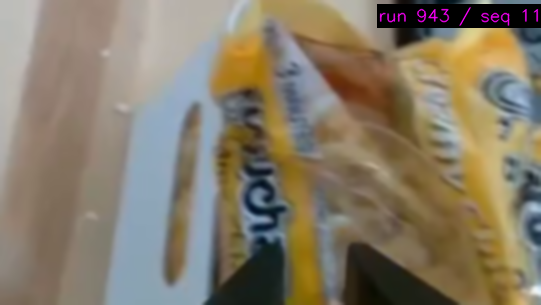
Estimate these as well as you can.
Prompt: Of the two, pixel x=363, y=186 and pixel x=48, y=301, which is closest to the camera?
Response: Pixel x=363, y=186.

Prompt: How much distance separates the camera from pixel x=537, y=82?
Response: About 102.3 inches.

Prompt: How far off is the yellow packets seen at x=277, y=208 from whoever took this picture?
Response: About 5.9 inches.

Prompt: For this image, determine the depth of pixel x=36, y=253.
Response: About 7.0 inches.

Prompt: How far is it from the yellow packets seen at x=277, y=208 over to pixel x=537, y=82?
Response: About 110.7 inches.

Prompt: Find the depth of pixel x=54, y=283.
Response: About 7.0 inches.

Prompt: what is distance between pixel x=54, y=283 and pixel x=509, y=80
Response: About 6.6 inches.

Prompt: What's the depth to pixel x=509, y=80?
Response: About 6.7 inches.

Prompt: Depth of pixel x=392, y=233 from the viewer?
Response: About 5.9 inches.

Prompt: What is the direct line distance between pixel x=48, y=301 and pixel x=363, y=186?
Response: About 4.5 inches.

